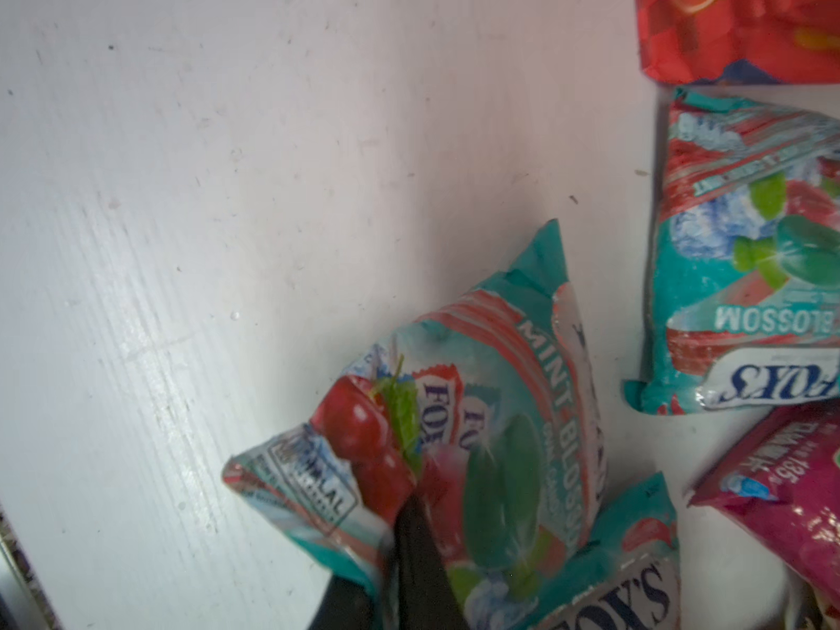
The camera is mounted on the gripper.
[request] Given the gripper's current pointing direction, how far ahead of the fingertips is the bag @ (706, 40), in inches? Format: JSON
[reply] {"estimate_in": 4.5}
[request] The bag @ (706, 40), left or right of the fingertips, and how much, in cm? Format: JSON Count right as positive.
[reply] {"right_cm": 13.4}
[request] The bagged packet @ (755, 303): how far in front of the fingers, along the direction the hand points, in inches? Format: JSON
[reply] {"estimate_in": 3.0}
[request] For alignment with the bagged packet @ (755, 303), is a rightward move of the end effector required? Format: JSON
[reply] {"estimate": true}
